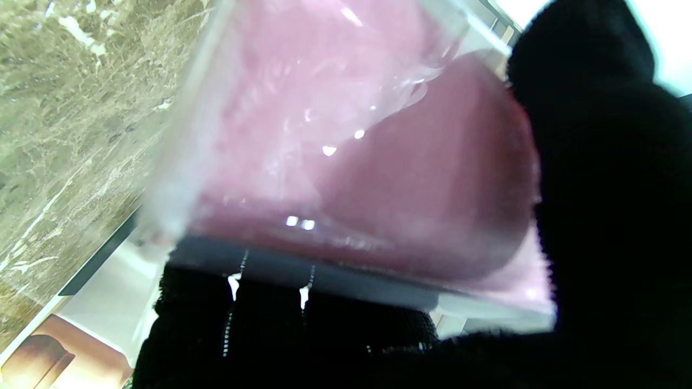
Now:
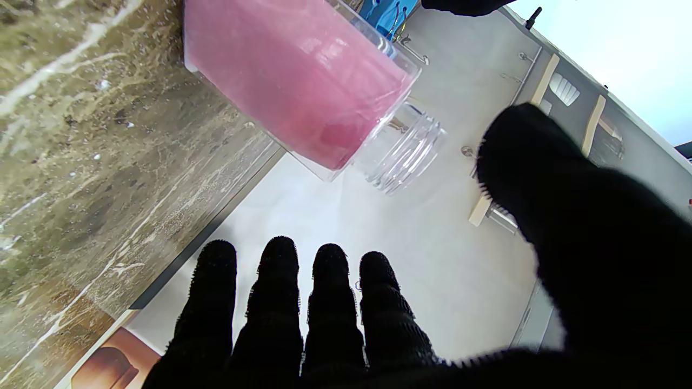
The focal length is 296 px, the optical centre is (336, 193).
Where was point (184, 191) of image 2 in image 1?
[86, 183]
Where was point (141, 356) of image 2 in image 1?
[76, 341]
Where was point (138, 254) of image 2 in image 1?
[43, 250]
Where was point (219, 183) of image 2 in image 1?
[138, 169]
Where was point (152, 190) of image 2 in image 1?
[35, 190]
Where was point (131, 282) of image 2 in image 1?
[45, 275]
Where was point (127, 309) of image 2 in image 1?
[56, 296]
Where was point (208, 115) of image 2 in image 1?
[90, 107]
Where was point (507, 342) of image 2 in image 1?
hidden
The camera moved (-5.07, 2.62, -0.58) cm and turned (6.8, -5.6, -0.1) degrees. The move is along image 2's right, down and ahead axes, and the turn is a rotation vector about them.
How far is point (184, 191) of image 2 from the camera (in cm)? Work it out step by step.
In image 1: (86, 183)
Lens distortion: small
Corrected for the turn = (86, 183) rotated by (-6.8, 5.6, 0.1) degrees = (131, 217)
Parallax in x = 131 - 184 = -53 px
Pixels from centre = 131 - 336 = -205 px
Depth = (focal length * move right - pixels from centre * move ahead) / parallax = (296 * (-5.07) - (-205) * (-0.58)) / (-53) = (-1500.72 - 118.9) / (-53) = -1619.62 / (-53) = 30.6 cm
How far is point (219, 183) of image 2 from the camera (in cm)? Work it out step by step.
In image 1: (138, 169)
Lens distortion: small
Corrected for the turn = (138, 169) rotated by (-6.8, 5.6, 0.1) degrees = (178, 204)
Parallax in x = 178 - 219 = -41 px
Pixels from centre = 178 - 336 = -158 px
Depth = (focal length * move right - pixels from centre * move ahead) / parallax = (296 * (-5.07) - (-158) * (-0.58)) / (-41) = (-1500.72 - 91.64) / (-41) = -1592.36 / (-41) = 38.8 cm
